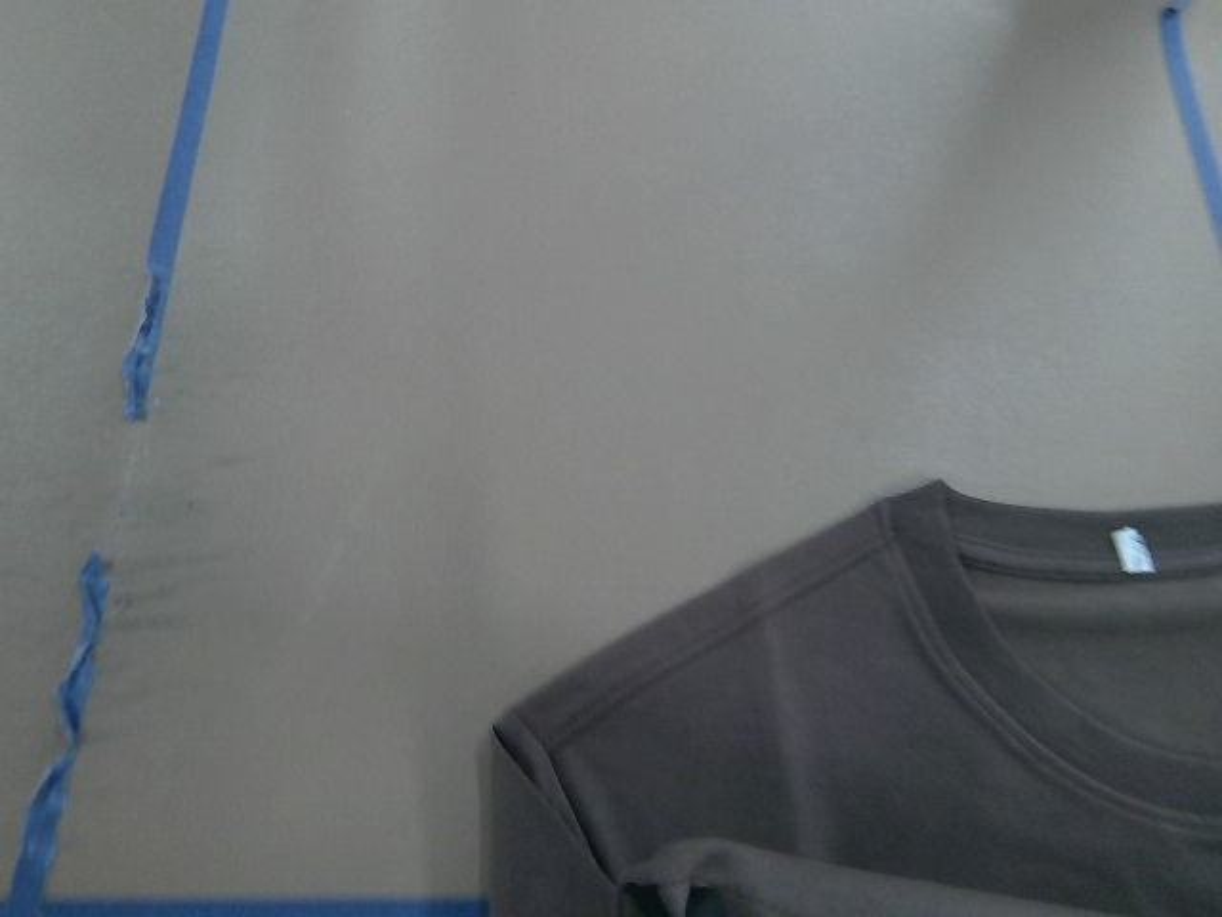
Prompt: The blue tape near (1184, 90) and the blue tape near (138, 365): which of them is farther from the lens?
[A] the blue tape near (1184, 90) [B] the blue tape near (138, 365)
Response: [A]

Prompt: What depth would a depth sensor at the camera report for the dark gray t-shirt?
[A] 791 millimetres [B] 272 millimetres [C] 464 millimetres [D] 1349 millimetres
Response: [B]

